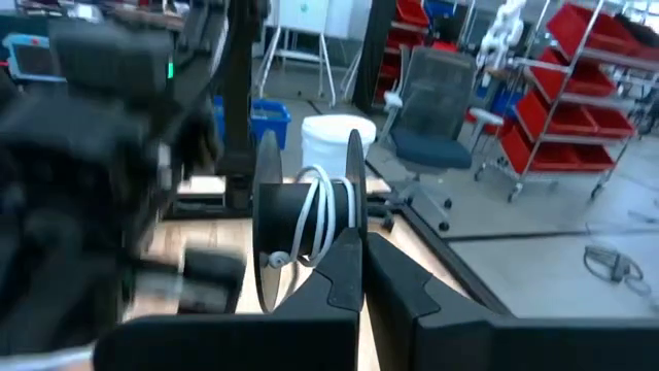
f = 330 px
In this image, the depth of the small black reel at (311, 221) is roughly 0.4 feet.
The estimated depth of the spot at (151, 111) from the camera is 0.7 feet.
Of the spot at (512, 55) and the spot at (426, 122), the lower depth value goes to the spot at (426, 122).
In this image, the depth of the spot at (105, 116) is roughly 0.5 feet.
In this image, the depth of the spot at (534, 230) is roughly 8.0 feet.
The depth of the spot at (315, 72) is 17.0 feet.
